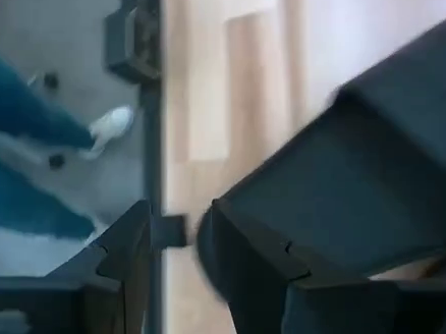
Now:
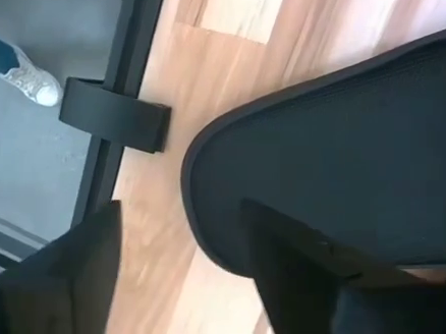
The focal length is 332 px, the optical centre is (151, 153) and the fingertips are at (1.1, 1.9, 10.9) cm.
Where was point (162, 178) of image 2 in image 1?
[192, 265]
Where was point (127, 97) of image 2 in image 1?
[156, 216]
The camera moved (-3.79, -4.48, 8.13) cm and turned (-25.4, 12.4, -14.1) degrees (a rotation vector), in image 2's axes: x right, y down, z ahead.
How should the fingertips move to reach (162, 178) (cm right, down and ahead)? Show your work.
In image 1: (192, 265)
Lens distortion: small
With the camera's turn undone = (192, 265) rotated by (25.4, -12.4, 14.1) degrees = (110, 112)
Disparity in y = 112 − 178 = -66 px
Pixels from centre = 112 − 153 = -41 px
Depth = (focal length × move down − pixels from centre × move ahead) / disparity = (332 × (-4.48) − (-41) × 8.13) / (-66) = (-1487.36 − (-333.33)) / (-66) = -1154.03 / (-66) = 17.5 cm
Right of the camera = (x − centre x) × depth / focal length = (162 − 151) × 17.5 / 332 = 0.6 cm
Down from the camera = (y − centre y) × depth / focal length = (178 − 153) × 17.5 / 332 = 1.3 cm
Offset = (right, down, depth) − fingertips = (0.6, 1.3, 17.5) − (1.1, 1.9, 10.9) = (-0.5, -0.6, 6.6) cm
Between the fingers? no
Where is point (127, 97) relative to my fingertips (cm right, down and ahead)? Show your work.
In image 1: (156, 216)
Lens distortion: small
With the camera's turn undone = (156, 216) rotated by (25.4, -12.4, 14.1) degrees = (85, 57)
Disparity in x = 85 − 127 = -42 px
Pixels from centre = 85 − 151 = -66 px
Depth = (focal length × move right − pixels from centre × move ahead) / disparity = (332 × (-3.79) − (-66) × 8.13) / (-42) = (-1258.28 − (-536.58)) / (-42) = -721.7 / (-42) = 17.2 cm
Right of the camera = (x − centre x) × depth / focal length = (127 − 151) × 17.2 / 332 = -1.2 cm
Down from the camera = (y − centre y) × depth / focal length = (97 − 153) × 17.2 / 332 = -2.9 cm
Offset = (right, down, depth) − fingertips = (-1.2, -2.9, 17.2) − (1.1, 1.9, 10.9) = (-2.3, -4.8, 6.3) cm
Between the fingers? no
